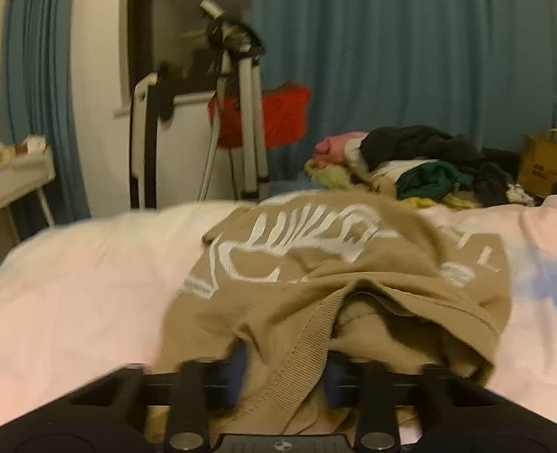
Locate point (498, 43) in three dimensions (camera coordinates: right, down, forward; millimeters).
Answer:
(1125, -1011, 1214)

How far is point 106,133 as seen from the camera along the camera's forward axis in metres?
1.468

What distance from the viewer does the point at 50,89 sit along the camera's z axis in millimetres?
1257

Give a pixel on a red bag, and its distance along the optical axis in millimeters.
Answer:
(276, 115), 1065 millimeters

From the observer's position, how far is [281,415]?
111 mm

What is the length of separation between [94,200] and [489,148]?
6.965 ft

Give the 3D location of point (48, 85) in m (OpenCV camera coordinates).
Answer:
(-1.172, -0.771, 1.257)

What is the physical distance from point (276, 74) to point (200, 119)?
1.349 ft

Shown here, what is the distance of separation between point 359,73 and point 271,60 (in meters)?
0.396

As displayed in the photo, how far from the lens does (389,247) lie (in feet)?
0.589

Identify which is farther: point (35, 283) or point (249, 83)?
point (249, 83)

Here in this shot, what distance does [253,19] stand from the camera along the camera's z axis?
1.165 meters

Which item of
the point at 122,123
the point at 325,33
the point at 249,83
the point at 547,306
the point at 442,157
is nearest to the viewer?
the point at 547,306

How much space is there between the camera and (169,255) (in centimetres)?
34.8

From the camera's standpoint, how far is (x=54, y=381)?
178 mm

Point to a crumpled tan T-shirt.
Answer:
(324,278)

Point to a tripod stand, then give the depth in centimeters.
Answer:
(248, 123), 90.3 centimeters

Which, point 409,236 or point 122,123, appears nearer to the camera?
point 409,236

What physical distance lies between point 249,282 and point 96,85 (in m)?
1.691

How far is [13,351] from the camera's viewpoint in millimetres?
195
